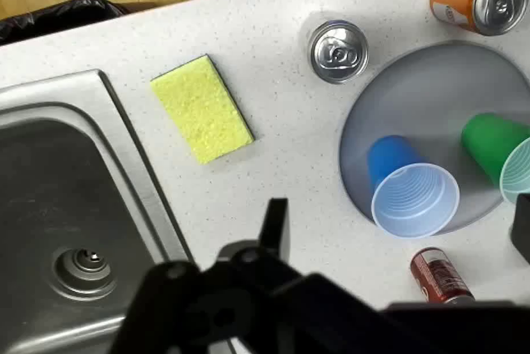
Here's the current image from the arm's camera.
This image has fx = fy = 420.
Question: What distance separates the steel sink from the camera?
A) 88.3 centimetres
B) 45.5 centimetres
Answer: B) 45.5 centimetres

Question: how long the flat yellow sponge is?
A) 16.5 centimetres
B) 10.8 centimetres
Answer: B) 10.8 centimetres

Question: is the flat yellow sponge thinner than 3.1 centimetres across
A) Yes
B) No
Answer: B) No

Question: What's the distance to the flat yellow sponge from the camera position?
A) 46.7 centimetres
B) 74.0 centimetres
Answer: A) 46.7 centimetres

